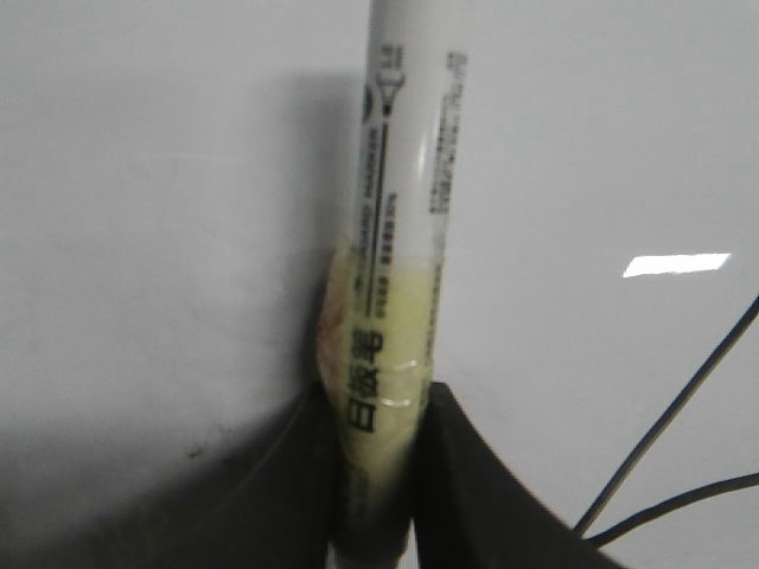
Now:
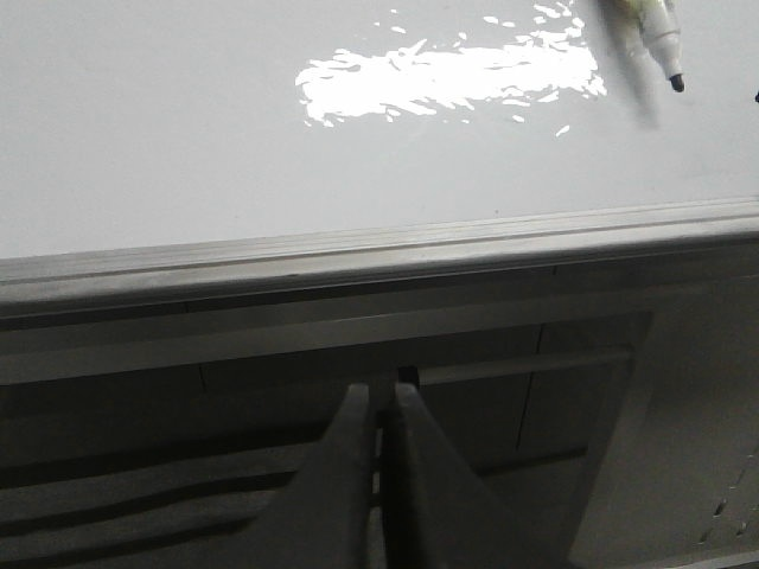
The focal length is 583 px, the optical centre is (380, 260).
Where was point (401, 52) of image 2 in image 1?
out of view
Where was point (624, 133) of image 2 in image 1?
out of view
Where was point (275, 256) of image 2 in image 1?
out of view
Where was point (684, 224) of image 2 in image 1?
out of view
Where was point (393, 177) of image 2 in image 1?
out of view
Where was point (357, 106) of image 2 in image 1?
out of view
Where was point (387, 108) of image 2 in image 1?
out of view
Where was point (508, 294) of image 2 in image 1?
out of view
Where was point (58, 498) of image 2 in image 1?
out of view
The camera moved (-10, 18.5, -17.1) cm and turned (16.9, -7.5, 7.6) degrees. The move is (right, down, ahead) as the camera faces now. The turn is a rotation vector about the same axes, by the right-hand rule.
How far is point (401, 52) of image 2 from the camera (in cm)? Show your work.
In image 1: out of view, so can't triangulate
Depth by eye ≈ 26.4 cm
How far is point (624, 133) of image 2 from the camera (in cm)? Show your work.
In image 1: out of view, so can't triangulate
Depth by eye ≈ 26.9 cm
